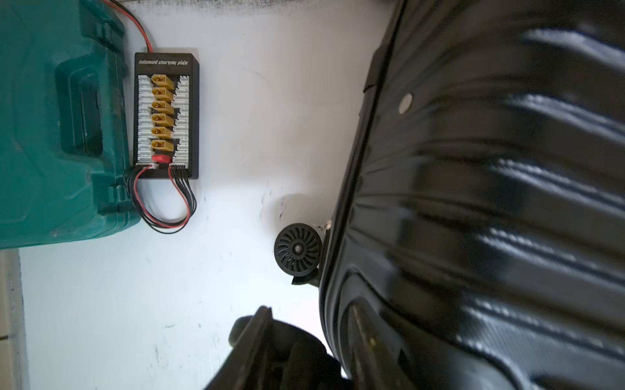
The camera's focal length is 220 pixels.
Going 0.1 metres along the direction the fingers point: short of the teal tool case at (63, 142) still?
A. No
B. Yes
B. Yes
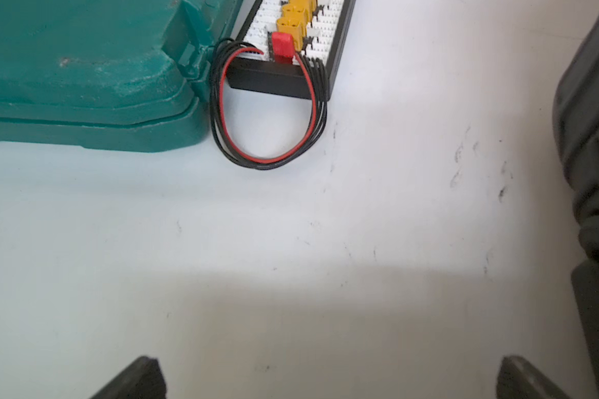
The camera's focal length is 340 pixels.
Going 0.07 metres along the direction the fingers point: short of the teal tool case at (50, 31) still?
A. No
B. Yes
B. Yes
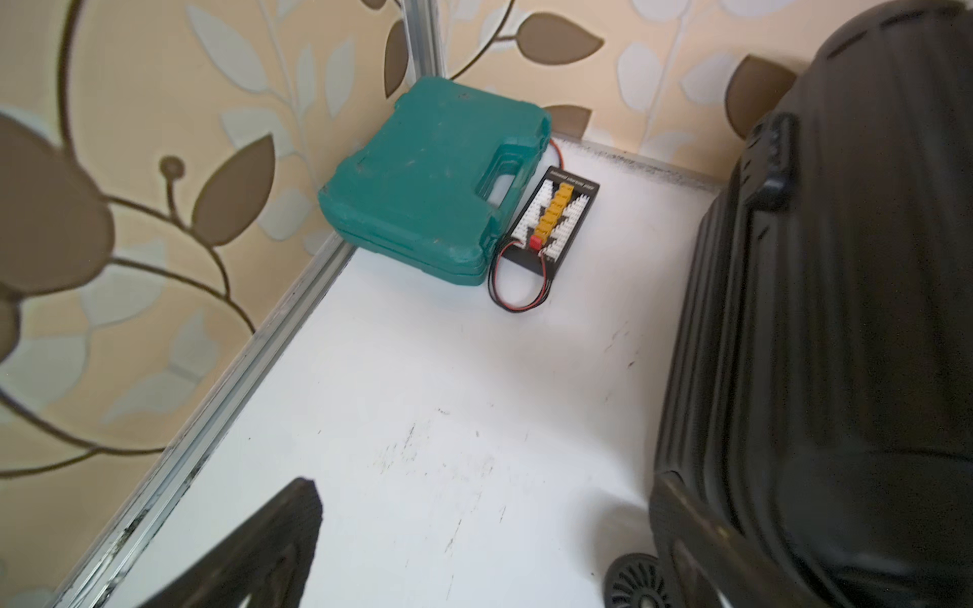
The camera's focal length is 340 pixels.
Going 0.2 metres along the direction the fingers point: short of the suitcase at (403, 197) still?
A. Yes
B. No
A. Yes
